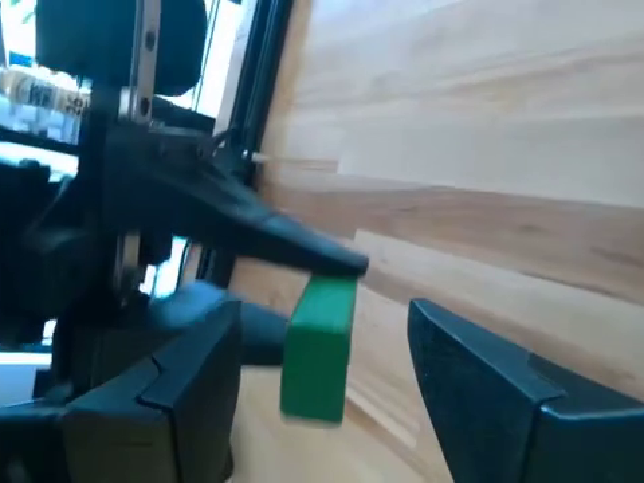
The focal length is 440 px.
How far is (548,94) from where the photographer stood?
0.26 meters

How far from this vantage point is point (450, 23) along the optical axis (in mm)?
327

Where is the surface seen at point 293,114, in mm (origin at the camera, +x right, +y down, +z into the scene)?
(-33, -143, 492)

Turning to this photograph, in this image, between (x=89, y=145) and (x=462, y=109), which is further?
(x=462, y=109)

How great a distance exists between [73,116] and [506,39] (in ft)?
0.87

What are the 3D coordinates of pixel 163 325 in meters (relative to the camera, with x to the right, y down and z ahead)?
(-0.055, 0.029, 0.146)

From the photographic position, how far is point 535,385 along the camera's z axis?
6.6cm

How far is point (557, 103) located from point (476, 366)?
0.748 feet

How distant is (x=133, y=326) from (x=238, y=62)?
20.80 inches

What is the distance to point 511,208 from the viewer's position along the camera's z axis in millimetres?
265

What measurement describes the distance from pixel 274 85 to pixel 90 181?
44.9 centimetres

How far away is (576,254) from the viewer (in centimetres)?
23.3

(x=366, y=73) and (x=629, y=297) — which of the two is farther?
(x=366, y=73)

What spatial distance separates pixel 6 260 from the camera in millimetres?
123

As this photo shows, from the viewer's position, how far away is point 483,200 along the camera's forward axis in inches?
11.07

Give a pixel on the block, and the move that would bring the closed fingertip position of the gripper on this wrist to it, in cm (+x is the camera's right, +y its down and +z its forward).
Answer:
(319, 346), offset (-0.3, 0.6, -0.4)

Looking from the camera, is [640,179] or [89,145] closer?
[89,145]

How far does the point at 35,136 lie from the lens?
12.5 cm
